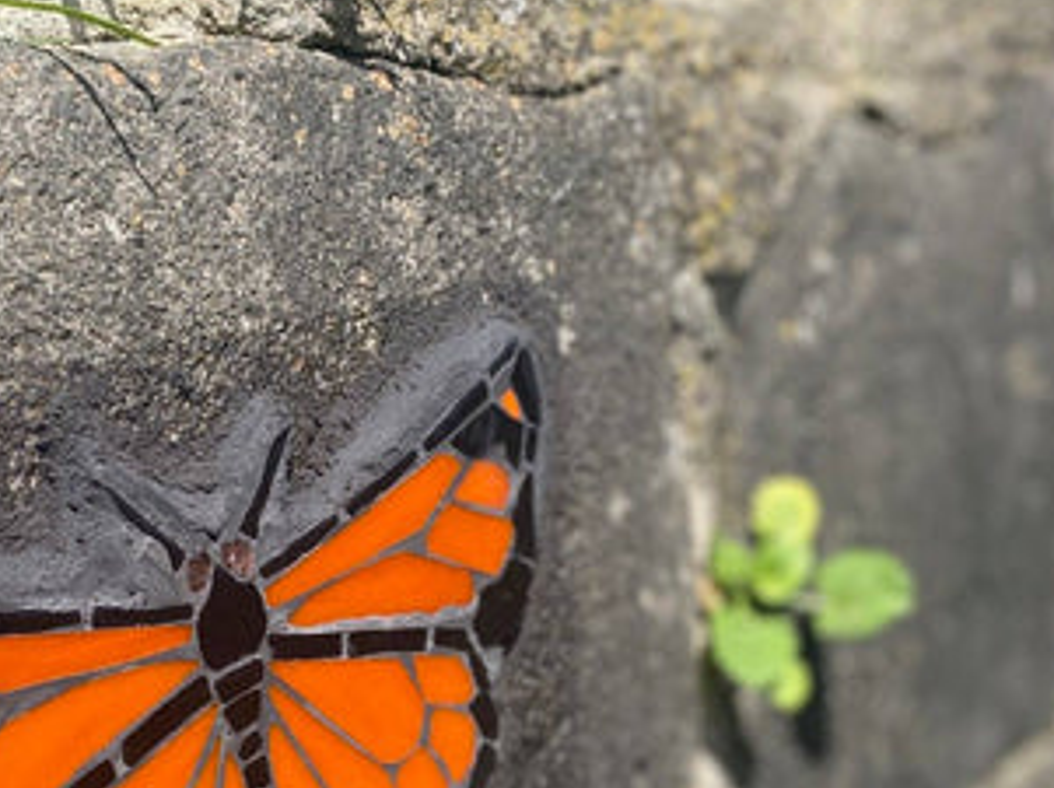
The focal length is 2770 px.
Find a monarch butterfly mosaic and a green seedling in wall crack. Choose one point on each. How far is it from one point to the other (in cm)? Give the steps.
Monarch butterfly mosaic: at (117, 709), depth: about 54.9 cm
Green seedling in wall crack: at (793, 597), depth: about 74.6 cm
Difference across the image: about 16.8 cm
Depth difference = 74.6 - 54.9 = 19.7 cm
Total distance = sqrt(difference across the image^2 + depth difference^2) = sqrt(16.8^2 + 19.7^2) = 25.9 cm
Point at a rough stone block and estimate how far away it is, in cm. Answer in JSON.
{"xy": [915, 467], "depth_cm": 81.1}
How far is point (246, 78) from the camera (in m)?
0.574
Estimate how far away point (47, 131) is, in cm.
54.2
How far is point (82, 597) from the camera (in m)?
0.542
